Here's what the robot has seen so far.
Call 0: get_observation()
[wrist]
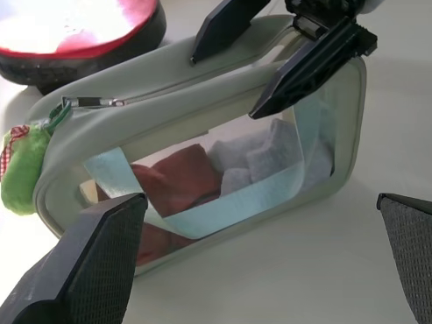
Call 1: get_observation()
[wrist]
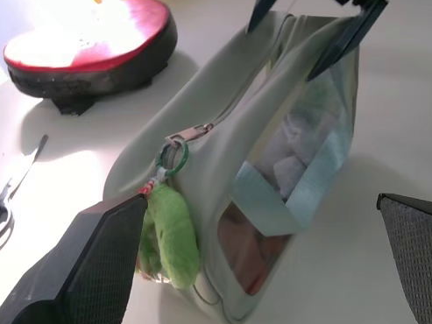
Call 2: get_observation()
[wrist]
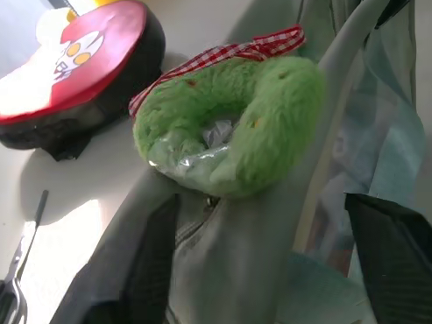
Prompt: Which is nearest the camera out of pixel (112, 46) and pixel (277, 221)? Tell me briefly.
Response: Pixel (277, 221) is nearer.

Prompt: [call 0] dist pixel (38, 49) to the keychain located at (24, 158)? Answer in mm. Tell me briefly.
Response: Somewhere around 300 millimeters.

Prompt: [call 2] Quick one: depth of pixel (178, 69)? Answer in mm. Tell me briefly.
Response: Close to 134 millimeters.

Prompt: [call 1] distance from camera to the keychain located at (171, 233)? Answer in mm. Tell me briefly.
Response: 168 millimeters.

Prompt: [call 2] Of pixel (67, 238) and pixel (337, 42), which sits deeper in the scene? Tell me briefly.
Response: That would be pixel (67, 238).

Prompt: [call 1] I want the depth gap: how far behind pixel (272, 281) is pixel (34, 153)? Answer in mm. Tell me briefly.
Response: 175 millimeters more distance.

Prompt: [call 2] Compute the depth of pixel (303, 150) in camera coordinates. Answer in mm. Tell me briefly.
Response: Roughly 98 millimeters from the viewpoint.

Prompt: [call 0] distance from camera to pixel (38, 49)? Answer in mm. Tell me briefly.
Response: 451 millimeters from the camera.

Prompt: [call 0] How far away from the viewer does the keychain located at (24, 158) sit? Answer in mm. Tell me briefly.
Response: That's 209 millimeters.

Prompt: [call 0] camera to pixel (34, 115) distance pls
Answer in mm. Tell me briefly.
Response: Roughly 234 millimeters from the viewpoint.

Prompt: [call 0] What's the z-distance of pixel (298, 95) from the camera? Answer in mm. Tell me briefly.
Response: Roughly 199 millimeters.

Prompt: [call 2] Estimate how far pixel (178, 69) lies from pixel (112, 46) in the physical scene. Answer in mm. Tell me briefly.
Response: Approximately 308 millimeters.

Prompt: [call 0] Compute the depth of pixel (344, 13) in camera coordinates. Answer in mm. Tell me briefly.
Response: Close to 212 millimeters.

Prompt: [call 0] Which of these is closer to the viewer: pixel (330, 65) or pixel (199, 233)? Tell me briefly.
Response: I'd say pixel (330, 65).

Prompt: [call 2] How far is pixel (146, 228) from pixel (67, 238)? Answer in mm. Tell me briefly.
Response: About 310 millimeters, straight-line.

